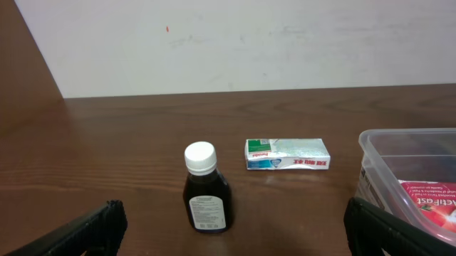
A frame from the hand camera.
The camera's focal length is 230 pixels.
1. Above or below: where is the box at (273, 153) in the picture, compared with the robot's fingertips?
In the picture, the box at (273, 153) is above the robot's fingertips.
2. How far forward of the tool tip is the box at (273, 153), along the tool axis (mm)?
Still 214 mm.
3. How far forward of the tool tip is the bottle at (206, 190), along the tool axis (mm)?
Still 110 mm.
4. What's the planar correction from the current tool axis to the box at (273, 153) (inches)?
The alignment correction needed for the box at (273, 153) in the gripper's own frame is 2.5 in to the right and 4.3 in down.
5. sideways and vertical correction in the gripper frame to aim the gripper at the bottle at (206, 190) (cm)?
You'd move 2.2 cm to the left and 8.6 cm down.
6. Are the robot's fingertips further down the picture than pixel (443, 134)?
Yes.
